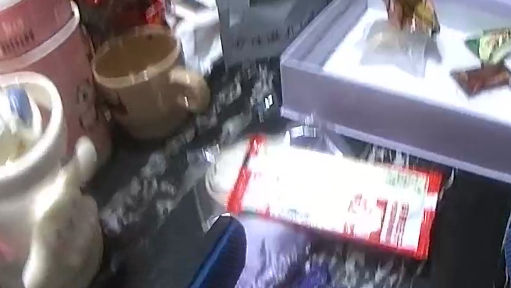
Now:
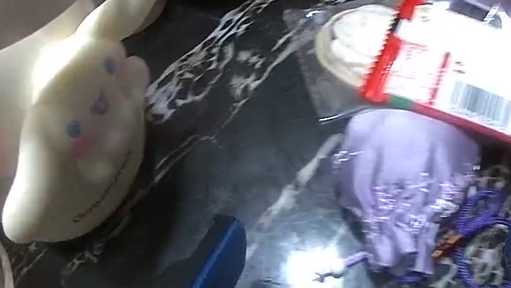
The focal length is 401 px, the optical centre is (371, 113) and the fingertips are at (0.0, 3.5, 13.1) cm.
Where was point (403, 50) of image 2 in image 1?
[250, 178]
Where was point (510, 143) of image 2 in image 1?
[323, 233]
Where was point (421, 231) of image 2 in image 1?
out of view
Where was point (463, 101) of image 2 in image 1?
[289, 208]
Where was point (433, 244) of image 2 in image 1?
out of view
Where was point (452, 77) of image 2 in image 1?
[279, 193]
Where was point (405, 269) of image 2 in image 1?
out of view
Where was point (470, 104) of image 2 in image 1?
[293, 209]
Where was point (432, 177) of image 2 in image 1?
[264, 257]
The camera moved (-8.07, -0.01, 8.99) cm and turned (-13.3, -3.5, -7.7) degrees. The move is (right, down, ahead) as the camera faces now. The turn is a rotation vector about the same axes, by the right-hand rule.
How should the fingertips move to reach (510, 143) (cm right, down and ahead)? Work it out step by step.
Same point in image 1: (323, 233)
Lens distortion: small
Corrected for the turn = (323, 233) rotated by (13.3, 3.5, 7.7) degrees = (340, 131)
Shift in x = 340 - 510 = -170 px
Pixels from centre = 340 - 371 = -31 px
Depth = (focal length * move right - pixels from centre * move ahead) / shift = (401 * (-8.07) - (-31) * 8.99) / (-170) = (-3236.07 - (-278.69)) / (-170) = -2957.38 / (-170) = 17.4 cm
Right of the camera ≈ 6.3 cm
Down from the camera ≈ 1.3 cm
From the fingertips = (right, down, depth) - fingertips = (6.3, 1.3, 17.4) - (0.0, 3.5, 13.1) = (6.3, -2.2, 4.3) cm
Between the fingers? no
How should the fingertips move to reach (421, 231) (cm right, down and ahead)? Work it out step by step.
Same point in image 1: out of view, so can't triangulate
Depth ≈ 14.3 cm
Right of the camera = (x - centre x) * depth / focal length = (421 - 371) * 14.3 / 401 = 1.8 cm
Down from the camera = (y - centre y) * depth / focal length = (231 - 113) * 14.3 / 401 = 4.2 cm
From the fingertips = (right, down, depth) - fingertips = (1.8, 4.2, 14.3) - (0.0, 3.5, 13.1) = (1.8, 0.7, 1.2) cm
Between the fingers? maybe
